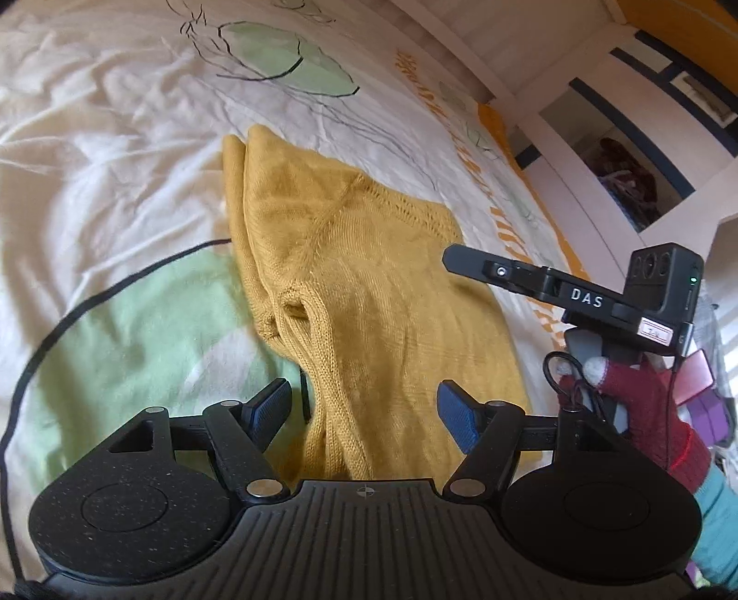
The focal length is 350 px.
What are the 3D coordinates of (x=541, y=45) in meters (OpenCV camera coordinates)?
(0.771, -1.149, 1.017)

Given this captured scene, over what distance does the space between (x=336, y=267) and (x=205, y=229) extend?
72 mm

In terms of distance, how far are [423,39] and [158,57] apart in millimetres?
1225

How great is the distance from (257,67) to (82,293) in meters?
0.351

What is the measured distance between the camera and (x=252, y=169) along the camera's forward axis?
0.178 meters

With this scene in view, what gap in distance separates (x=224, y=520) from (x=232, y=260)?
5.34 inches

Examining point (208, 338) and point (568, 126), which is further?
point (568, 126)

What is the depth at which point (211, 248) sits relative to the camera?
15.7 cm

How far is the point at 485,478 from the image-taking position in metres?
0.063

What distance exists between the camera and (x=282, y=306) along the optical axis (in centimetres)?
13.5

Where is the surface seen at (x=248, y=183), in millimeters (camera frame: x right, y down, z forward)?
(-65, -70, 175)

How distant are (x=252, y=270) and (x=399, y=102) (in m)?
0.581

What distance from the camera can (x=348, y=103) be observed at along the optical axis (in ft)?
1.341

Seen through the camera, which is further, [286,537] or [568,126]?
[568,126]

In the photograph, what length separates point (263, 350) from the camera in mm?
147

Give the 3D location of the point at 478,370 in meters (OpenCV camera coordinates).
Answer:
(0.073, 0.040, 0.212)

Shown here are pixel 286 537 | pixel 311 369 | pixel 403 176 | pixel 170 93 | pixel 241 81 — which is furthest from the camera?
pixel 403 176

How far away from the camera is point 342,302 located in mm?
155

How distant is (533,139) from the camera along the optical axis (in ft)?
3.776

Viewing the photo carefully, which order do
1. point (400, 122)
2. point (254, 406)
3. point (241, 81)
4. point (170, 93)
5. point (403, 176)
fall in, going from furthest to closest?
point (400, 122)
point (403, 176)
point (241, 81)
point (170, 93)
point (254, 406)

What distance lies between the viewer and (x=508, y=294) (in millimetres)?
407

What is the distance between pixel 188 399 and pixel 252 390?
2.8cm

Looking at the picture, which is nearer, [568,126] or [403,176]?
[403,176]
